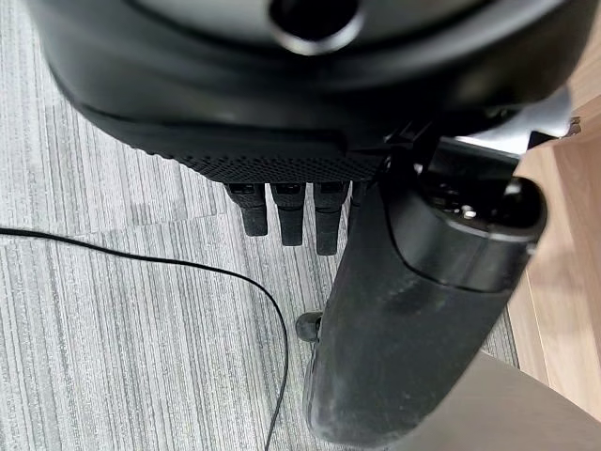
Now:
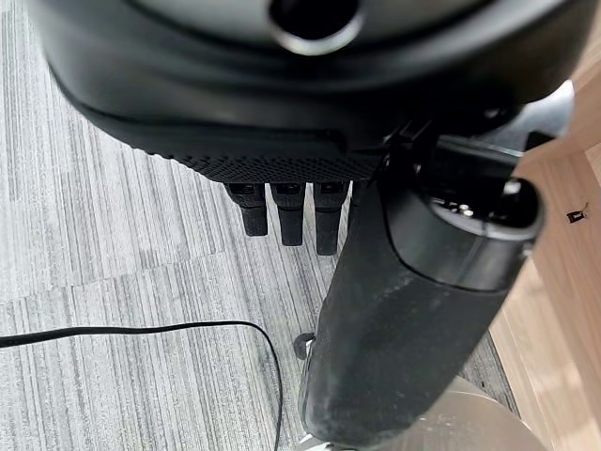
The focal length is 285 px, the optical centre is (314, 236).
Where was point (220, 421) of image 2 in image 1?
[211, 395]
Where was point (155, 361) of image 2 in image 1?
[144, 327]
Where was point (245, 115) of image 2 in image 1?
on the gripper
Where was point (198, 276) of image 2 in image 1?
[196, 239]
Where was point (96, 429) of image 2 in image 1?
[80, 392]
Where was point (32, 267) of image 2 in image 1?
[13, 212]
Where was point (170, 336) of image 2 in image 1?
[162, 302]
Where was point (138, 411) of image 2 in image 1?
[125, 377]
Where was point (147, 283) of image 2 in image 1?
[139, 241]
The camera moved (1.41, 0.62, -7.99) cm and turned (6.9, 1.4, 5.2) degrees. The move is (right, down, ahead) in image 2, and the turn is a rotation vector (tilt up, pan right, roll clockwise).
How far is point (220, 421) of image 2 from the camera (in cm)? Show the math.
Same point in image 1: (211, 395)
Lens distortion: small
Without the rotation = (211, 395) rotated by (-6.9, -1.4, -5.2) degrees = (212, 455)
Shift in y = 455 − 421 = 34 px
Pixels from centre = 455 − 236 = 219 px
Depth = (focal length × move down − pixels from centre × move ahead) ÷ shift = (285 × 0.62 − 219 × (-7.99)) ÷ 34 = (176.7 − (-1749.81)) ÷ 34 = 1926.51 ÷ 34 = 56.7 cm
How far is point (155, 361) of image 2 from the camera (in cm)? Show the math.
Same point in image 1: (144, 327)
Lens distortion: small
Without the rotation = (144, 327) rotated by (-6.9, -1.4, -5.2) degrees = (136, 385)
Shift in y = 385 − 361 = 24 px
Pixels from centre = 385 − 236 = 149 px
Depth = (focal length × move down − pixels from centre × move ahead) ÷ shift = (285 × 0.62 − 149 × (-7.99)) ÷ 24 = (176.7 − (-1190.51)) ÷ 24 = 1367.21 ÷ 24 = 57.0 cm
